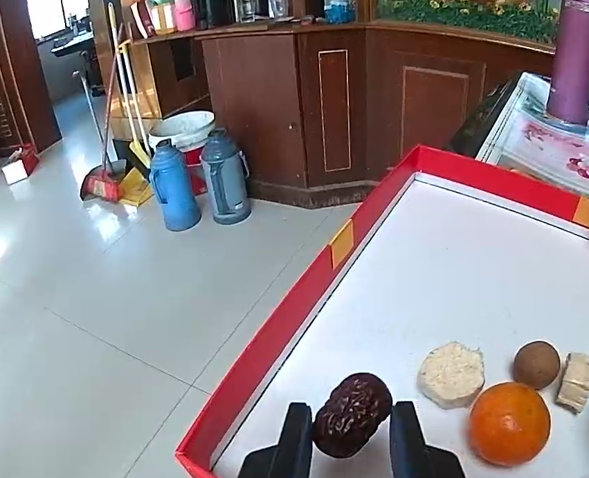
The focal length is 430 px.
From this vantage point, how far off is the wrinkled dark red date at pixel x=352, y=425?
0.11 m
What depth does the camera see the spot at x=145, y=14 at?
1.58 m
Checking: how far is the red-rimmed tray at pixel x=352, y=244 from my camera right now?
0.23 m
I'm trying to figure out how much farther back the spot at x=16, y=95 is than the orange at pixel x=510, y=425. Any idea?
2.54 m
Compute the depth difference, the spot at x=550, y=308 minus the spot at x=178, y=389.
-0.87 m
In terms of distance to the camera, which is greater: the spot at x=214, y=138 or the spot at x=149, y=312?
the spot at x=214, y=138
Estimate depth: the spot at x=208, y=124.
1.68 m
